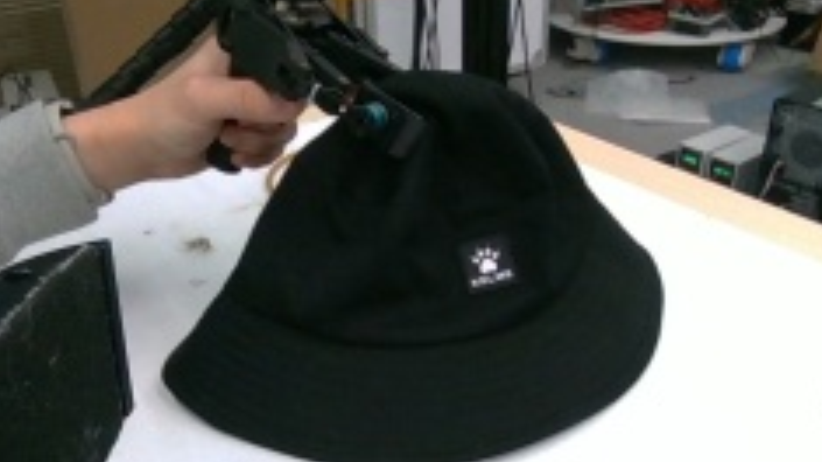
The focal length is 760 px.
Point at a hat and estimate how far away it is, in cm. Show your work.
Position in the image: (428, 327)
Endpoints: (269, 199), (601, 408)
Size in the image = √((601 − 269)² + (408 − 199)²) = 392 px
Real size ≈ 21.6 cm
Depth = focal length × real size / size in the image = 760 × 21.6 / 392 = 41.9 cm
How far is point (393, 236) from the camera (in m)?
0.415
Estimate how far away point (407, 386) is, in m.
0.406
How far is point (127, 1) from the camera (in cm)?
195.7
